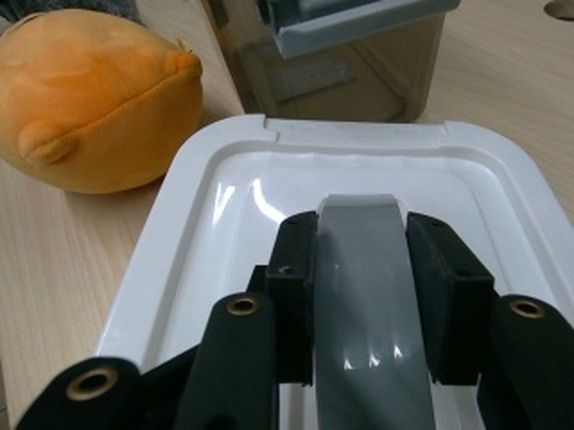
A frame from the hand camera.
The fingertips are 0.095 metres off the tabletop.
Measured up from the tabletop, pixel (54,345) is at 0.000 metres.
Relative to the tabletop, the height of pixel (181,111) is 0.051 metres.
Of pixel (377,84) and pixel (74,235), pixel (74,235) is lower.
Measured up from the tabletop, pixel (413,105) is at 0.018 metres.
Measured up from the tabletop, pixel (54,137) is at 0.077 metres.
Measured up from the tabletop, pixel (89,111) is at 0.078 metres.
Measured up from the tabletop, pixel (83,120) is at 0.076 metres.
